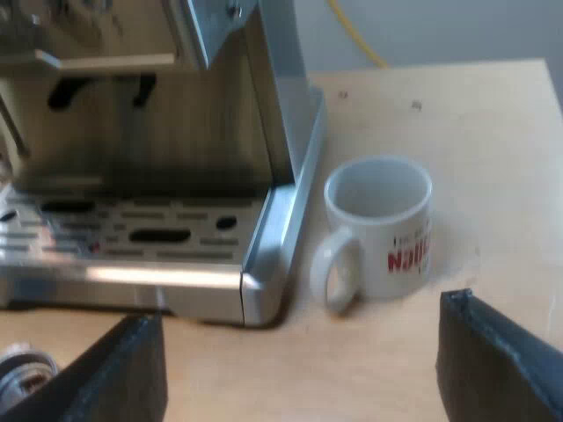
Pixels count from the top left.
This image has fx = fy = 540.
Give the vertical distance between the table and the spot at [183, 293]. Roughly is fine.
4 cm
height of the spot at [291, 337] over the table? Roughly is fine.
0 cm
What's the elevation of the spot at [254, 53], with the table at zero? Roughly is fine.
18 cm
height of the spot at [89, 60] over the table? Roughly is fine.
23 cm
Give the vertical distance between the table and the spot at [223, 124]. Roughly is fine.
12 cm
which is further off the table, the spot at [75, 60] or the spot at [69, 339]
the spot at [75, 60]
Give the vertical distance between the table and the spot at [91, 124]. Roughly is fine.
12 cm
